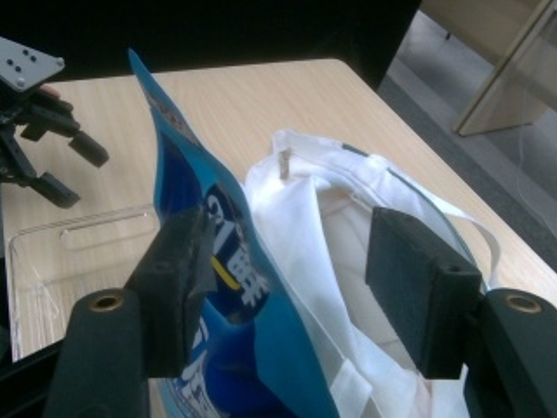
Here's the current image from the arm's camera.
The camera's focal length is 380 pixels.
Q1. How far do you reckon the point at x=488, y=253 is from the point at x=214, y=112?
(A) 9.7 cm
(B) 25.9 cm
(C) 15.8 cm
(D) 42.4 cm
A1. (D) 42.4 cm

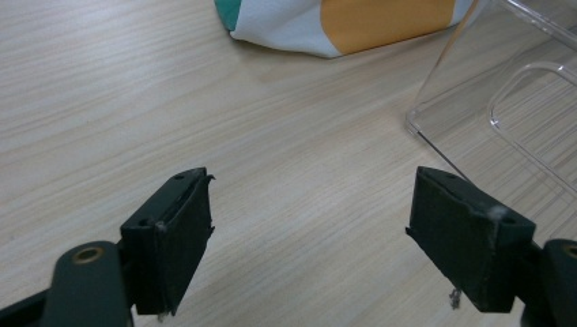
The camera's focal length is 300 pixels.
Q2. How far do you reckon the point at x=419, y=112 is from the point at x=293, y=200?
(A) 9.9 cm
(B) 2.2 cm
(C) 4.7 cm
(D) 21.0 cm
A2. (A) 9.9 cm

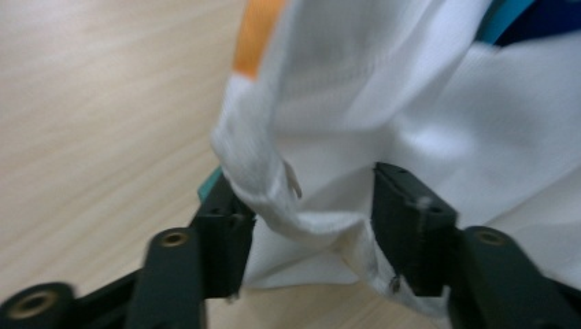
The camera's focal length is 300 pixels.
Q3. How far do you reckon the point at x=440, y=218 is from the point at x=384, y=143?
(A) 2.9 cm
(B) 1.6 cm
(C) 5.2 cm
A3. (C) 5.2 cm

